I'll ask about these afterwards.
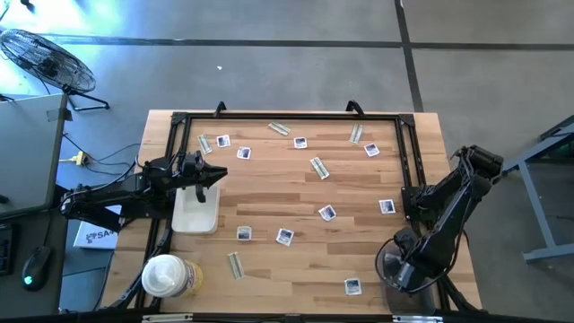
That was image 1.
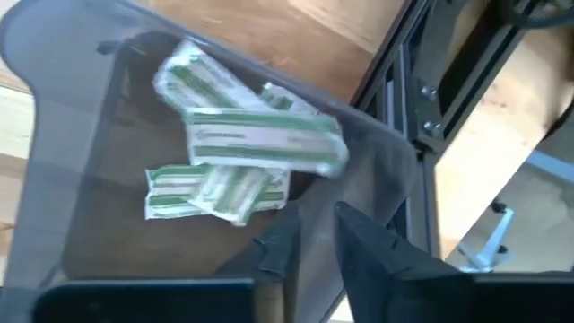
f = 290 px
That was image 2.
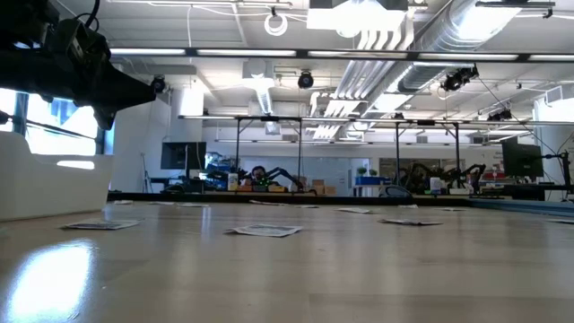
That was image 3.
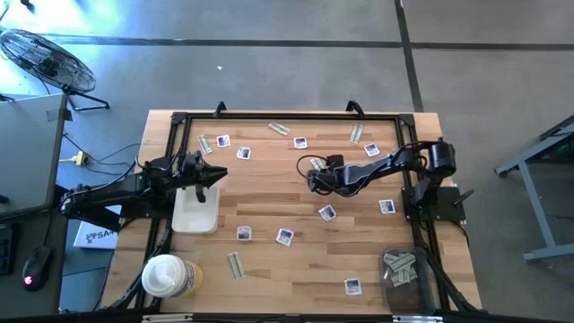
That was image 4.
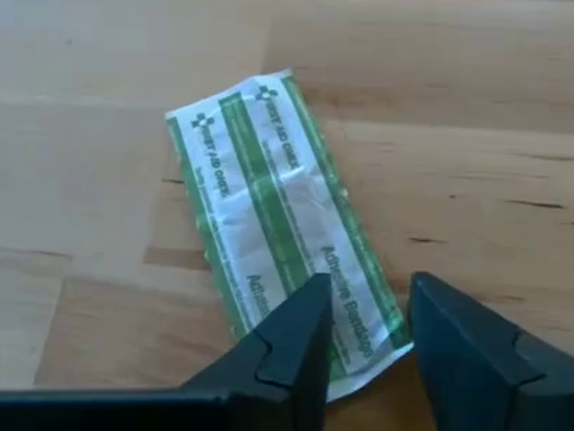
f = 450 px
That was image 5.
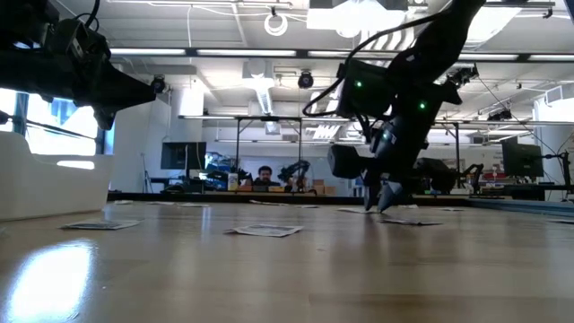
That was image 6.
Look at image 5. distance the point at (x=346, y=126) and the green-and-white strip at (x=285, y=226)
Just about 3.2 cm.
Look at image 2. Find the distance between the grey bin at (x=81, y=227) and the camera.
It's roughly 18.2 cm from the lens.
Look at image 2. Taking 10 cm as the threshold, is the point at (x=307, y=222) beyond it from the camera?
Yes
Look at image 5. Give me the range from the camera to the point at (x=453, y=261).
10.7 cm from the camera.
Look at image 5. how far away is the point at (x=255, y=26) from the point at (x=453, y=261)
~8.9 cm
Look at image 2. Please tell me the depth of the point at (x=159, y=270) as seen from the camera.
21.1 cm, roughly.
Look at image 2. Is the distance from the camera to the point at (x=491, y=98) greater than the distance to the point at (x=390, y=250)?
Yes
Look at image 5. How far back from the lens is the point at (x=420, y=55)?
Around 12.3 cm.
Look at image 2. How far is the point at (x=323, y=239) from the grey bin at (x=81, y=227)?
Straight line: 16.0 cm.
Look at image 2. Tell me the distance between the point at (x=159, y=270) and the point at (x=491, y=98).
approx 27.9 cm
